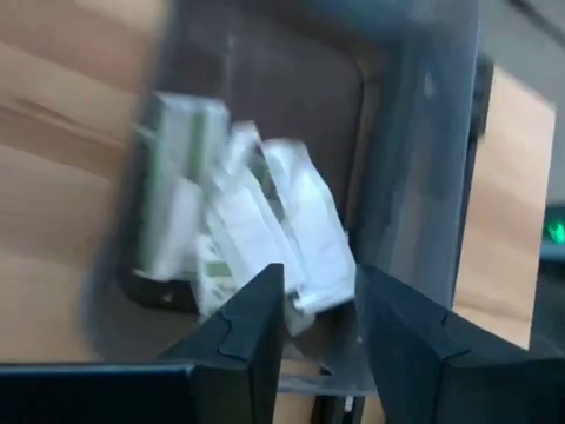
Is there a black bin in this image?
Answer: Yes.
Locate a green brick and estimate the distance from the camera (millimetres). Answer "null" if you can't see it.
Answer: null
